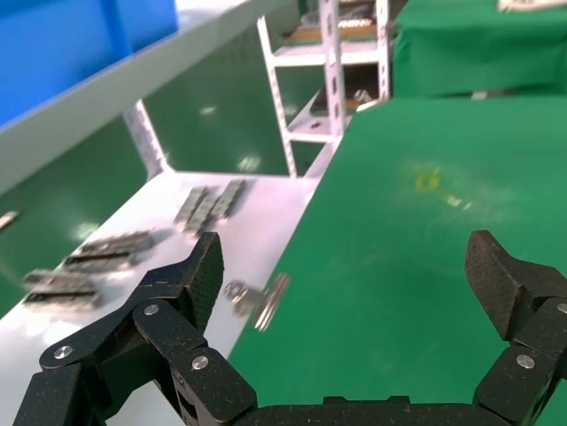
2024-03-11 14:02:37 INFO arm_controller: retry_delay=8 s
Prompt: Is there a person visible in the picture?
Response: No

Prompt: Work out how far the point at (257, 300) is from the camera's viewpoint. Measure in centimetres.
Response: 43.8 cm

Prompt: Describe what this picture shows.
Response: A black two-fingered gripper is held over a green surface beside a white shelf with small metal parts on it, with more white shelving in the background.

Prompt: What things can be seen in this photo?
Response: Black gripper fingers, metal parts, white shelves, a blue bin, green surfaces

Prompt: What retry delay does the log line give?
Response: 8 s

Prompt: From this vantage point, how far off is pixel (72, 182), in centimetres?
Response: 271.5 cm

